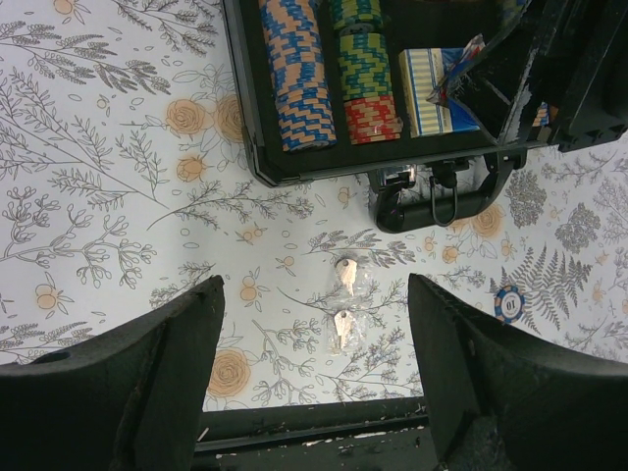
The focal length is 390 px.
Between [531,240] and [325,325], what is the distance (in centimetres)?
25.1

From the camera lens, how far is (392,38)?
11.39 inches

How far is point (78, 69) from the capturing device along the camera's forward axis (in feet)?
0.866

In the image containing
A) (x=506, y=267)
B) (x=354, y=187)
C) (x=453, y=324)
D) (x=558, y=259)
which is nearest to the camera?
(x=453, y=324)

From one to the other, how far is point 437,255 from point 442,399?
0.277 meters

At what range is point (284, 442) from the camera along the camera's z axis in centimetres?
32.3

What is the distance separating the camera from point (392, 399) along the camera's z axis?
0.361 metres

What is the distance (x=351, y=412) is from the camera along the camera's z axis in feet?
1.135

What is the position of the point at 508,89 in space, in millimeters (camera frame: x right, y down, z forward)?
(111, -86, 224)

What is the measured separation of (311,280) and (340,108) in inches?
5.55

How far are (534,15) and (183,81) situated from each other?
0.232 meters

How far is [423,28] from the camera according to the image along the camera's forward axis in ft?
0.981

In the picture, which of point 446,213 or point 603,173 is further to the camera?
point 603,173

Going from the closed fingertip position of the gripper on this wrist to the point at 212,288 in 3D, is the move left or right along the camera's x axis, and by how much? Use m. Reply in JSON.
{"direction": "left", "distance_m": 0.035}

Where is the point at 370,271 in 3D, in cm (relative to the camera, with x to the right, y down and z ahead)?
(4.5, 3.1, 34.0)

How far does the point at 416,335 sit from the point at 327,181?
21.2cm

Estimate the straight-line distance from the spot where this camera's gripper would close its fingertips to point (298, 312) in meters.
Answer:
0.182

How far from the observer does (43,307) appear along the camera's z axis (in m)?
0.260

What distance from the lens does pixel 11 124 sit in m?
0.251

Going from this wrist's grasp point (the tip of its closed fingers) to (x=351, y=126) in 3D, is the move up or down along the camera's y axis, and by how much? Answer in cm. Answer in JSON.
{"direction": "up", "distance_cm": 9.9}

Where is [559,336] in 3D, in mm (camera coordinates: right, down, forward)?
(275, 114, 436)

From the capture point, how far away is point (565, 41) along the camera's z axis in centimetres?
18.2

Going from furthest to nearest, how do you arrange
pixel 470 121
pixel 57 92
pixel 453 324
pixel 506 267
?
pixel 506 267, pixel 470 121, pixel 57 92, pixel 453 324

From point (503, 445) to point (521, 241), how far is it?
1.263ft

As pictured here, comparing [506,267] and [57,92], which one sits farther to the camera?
[506,267]

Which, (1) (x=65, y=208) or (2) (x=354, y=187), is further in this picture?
(2) (x=354, y=187)

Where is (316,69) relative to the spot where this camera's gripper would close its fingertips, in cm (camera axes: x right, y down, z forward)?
(0.0, -13.1, 10.5)
